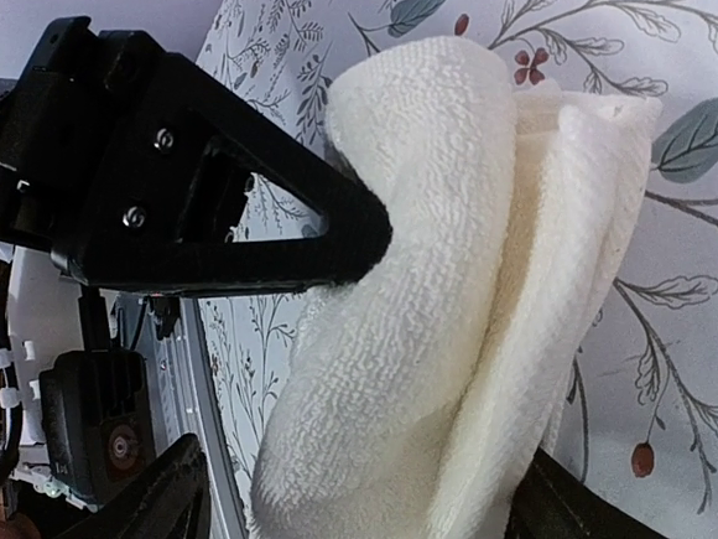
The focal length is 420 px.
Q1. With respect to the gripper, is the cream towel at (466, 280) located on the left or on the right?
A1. right

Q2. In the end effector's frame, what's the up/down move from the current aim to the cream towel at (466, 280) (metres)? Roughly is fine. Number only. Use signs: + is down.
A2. -0.05

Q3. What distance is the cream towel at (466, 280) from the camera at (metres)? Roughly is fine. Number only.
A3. 0.08

